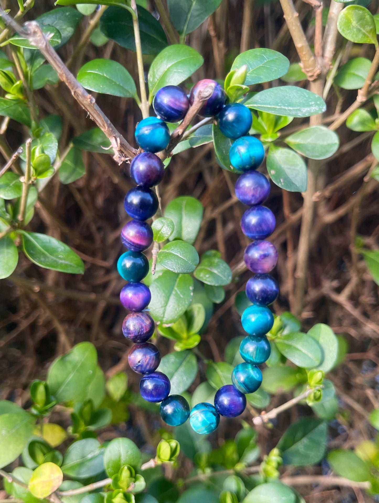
greater longest dimension the beaded bracelet vs the green leaf at (287, 101) = beaded bracelet
object width the beaded bracelet (millimetres) = 38
